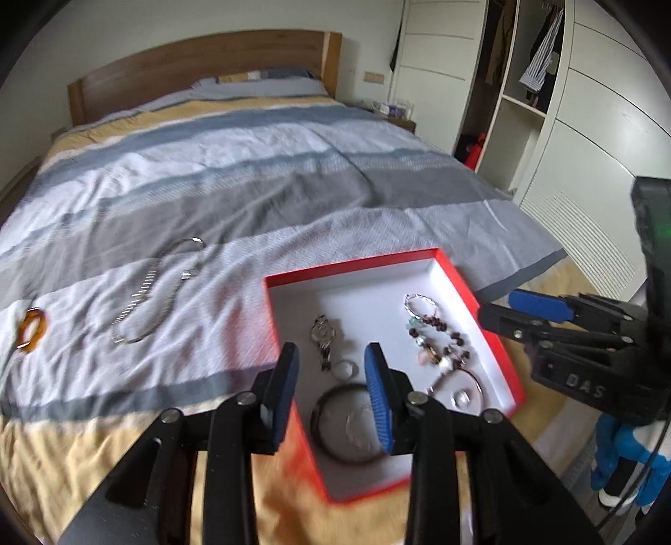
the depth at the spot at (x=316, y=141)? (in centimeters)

approximately 58.9 cm

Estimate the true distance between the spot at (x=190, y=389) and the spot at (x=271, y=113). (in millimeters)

approximately 1010 mm

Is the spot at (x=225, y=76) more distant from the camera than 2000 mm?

no

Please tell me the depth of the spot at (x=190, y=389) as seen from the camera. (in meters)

approximately 0.187 m

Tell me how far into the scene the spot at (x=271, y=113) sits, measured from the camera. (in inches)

approximately 33.1 in

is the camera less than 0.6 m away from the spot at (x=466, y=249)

yes

